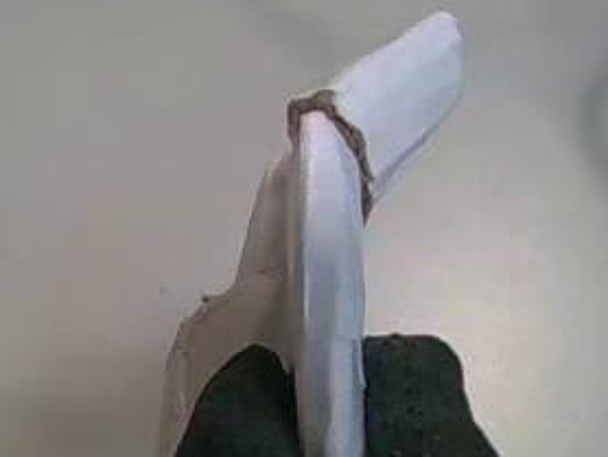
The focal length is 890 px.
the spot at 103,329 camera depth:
18.7 centimetres
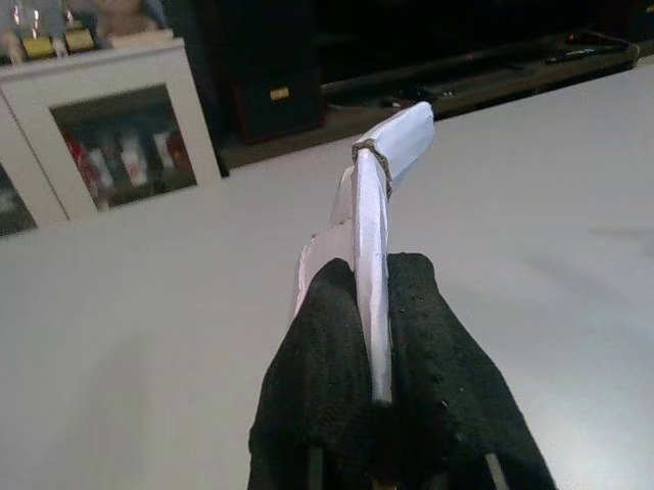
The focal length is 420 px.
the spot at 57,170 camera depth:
88.6 centimetres
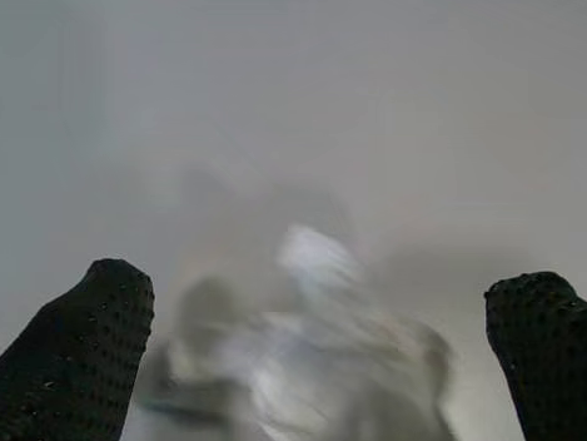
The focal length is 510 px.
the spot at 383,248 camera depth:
13.2 centimetres
